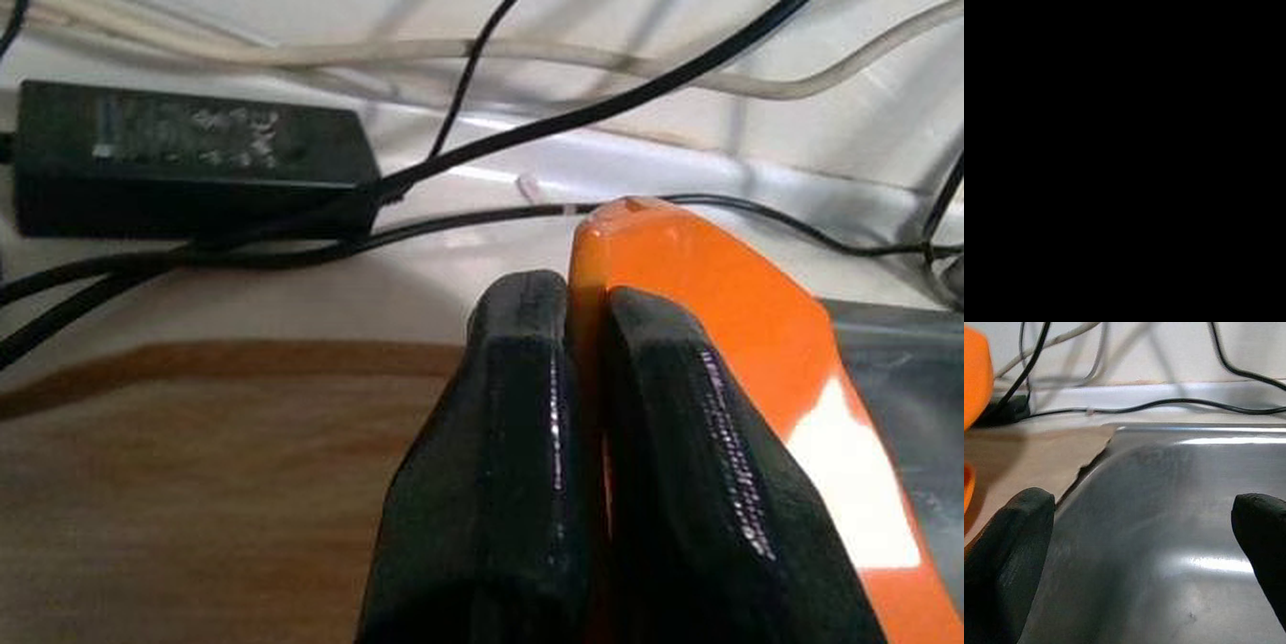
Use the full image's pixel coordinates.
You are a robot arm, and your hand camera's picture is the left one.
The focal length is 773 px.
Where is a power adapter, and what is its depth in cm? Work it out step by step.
Pixel: (178, 157)
Opposite edges: (11, 157), (377, 172)
Size in the image = √((377 − 11)² + (172 − 157)²) = 366 px
Actual size ≈ 12.9 cm
Depth = focal length × actual size ÷ size in the image = 773 × 12.9 ÷ 366 = 27.2 cm
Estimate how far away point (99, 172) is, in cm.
26.5
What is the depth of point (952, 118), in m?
0.482
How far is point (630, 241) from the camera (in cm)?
12.1
